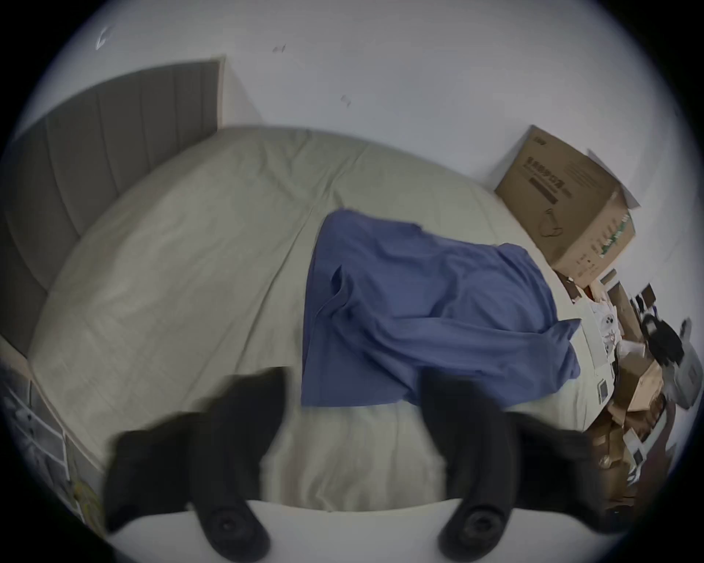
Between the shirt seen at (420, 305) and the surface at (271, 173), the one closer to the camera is the shirt seen at (420, 305).
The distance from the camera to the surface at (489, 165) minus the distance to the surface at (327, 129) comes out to 192 millimeters.
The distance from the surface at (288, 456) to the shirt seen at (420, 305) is 233 millimeters.
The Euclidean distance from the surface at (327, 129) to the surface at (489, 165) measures 865 millimeters.
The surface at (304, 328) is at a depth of 218 millimeters.
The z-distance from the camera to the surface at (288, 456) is 143 millimeters.
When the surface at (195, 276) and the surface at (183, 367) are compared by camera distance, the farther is the surface at (195, 276).
